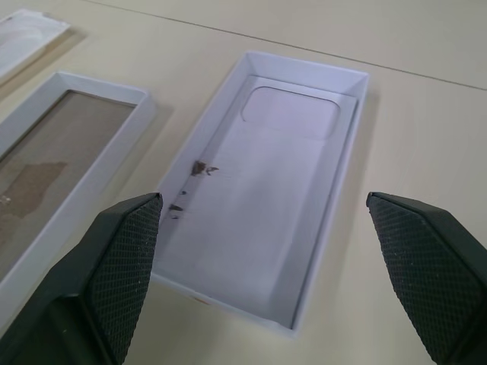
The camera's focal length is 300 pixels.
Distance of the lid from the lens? Roughly 20.8 cm from the viewpoint.
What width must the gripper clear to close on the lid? Roughly 11.3 cm.
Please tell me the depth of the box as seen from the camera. 25.4 cm or so.
